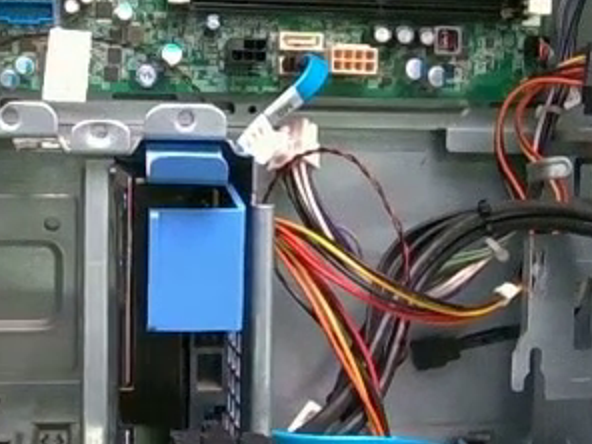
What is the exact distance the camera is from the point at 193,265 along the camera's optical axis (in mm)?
168

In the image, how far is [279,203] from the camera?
1.057ft

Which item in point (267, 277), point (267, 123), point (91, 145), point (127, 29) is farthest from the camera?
point (127, 29)

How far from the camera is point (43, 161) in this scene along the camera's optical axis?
301 mm

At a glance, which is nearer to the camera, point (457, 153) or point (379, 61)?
point (379, 61)

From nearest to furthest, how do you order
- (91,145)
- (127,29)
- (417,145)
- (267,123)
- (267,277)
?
(91,145)
(267,277)
(267,123)
(127,29)
(417,145)

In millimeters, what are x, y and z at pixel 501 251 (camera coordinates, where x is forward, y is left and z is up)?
(333, -80, -11)

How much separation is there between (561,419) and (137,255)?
0.234 metres

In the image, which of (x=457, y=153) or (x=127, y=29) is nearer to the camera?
(x=127, y=29)

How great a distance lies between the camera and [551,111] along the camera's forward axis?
1.079ft

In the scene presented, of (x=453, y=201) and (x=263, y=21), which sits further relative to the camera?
(x=453, y=201)

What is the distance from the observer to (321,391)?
13.45 inches

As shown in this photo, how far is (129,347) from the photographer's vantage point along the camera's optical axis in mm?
170

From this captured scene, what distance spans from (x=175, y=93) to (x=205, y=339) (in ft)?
0.493

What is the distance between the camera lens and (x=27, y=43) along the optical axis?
0.282m

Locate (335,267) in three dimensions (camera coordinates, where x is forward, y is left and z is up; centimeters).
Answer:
(26.5, -1.2, -1.4)

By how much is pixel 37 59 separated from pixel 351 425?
171 millimetres

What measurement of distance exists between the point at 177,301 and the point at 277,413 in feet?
0.591

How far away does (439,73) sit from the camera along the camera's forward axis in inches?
12.69

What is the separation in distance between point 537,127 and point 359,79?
73 millimetres

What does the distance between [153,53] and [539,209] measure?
150 millimetres

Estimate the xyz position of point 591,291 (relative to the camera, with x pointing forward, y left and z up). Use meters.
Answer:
(0.310, -0.105, -0.024)

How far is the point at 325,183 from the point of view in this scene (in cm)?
33.2
